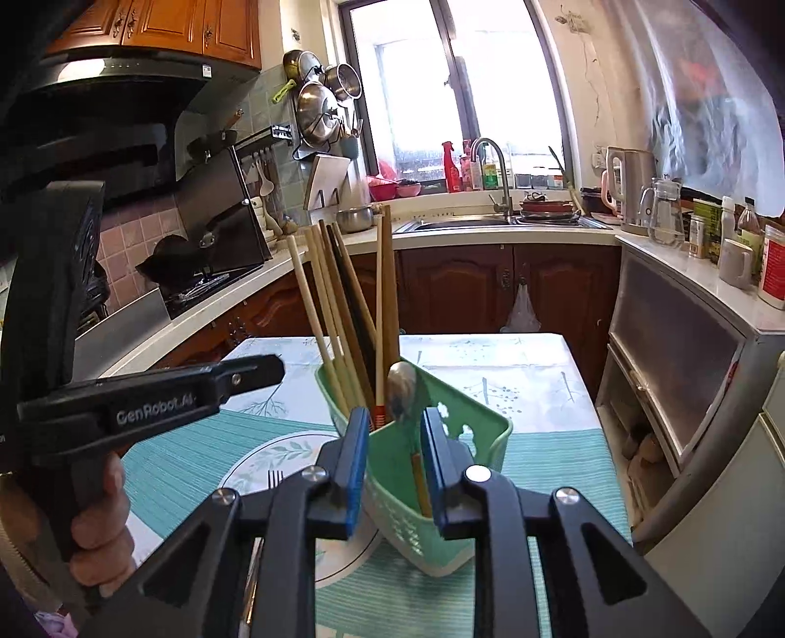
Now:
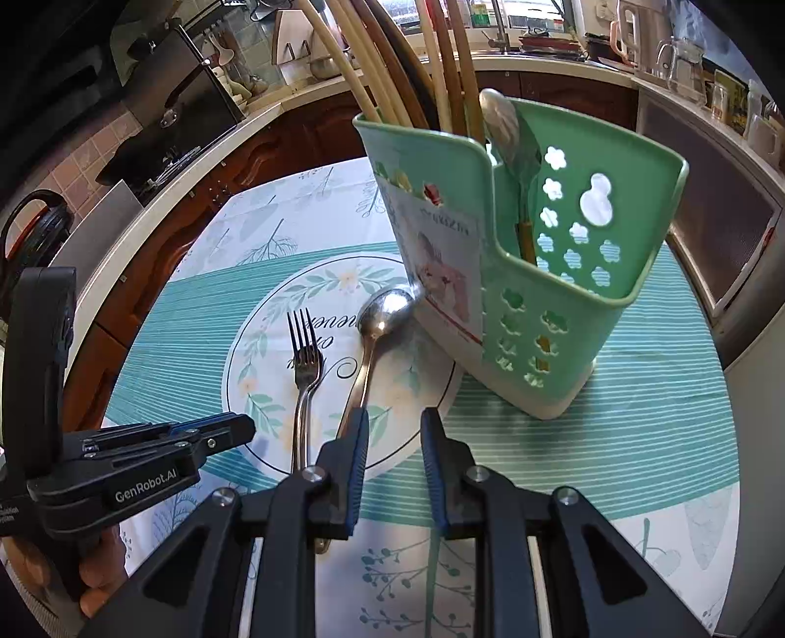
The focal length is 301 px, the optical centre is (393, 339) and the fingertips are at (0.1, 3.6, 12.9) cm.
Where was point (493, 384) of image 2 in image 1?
[399, 548]
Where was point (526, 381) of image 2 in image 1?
[414, 550]
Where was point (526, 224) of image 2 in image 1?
[418, 453]
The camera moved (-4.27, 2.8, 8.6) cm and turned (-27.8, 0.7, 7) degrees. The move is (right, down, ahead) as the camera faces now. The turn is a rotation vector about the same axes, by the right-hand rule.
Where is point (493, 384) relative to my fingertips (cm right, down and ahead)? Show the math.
Same point in image 1: (399, 548)
Lens distortion: large, but it mostly cancels out here
Without the rotation = (399, 548) rotated by (27.8, -0.7, -7) degrees = (408, 374)
Disparity in x = 408 - 493 = -85 px
Pixels from centre = 408 - 393 = 15 px
Depth = (focal length * move right - pixels from centre * move ahead) / disparity = (301 * (-4.27) - 15 * 8.6) / (-85) = (-1285.27 - 129) / (-85) = -1414.27 / (-85) = 16.6 cm
Right of the camera ≈ 5.8 cm
Down from the camera ≈ 2.6 cm
From the fingertips = (right, down, depth) - fingertips = (5.8, 2.6, 16.6) - (0.1, 3.6, 12.9) = (5.7, -1.0, 3.7) cm
Would the fingertips close on that exact spot? no
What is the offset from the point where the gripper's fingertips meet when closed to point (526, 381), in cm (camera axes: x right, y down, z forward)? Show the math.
Same point in image 1: (414, 550)
Lens distortion: large, but it mostly cancels out here
Without the rotation = (414, 550) rotated by (27.8, -0.7, -7) degrees = (420, 374)
Disparity in x = 420 - 526 = -106 px
Pixels from centre = 420 - 393 = 27 px
Depth = (focal length * move right - pixels from centre * move ahead) / disparity = (301 * (-4.27) - 27 * 8.6) / (-106) = (-1285.27 - 232.2) / (-106) = -1517.47 / (-106) = 14.3 cm
Right of the camera ≈ 6.8 cm
Down from the camera ≈ 2.1 cm
From the fingertips = (right, down, depth) - fingertips = (6.8, 2.1, 14.3) - (0.1, 3.6, 12.9) = (6.7, -1.5, 1.4) cm
Would the fingertips close on that exact spot? no
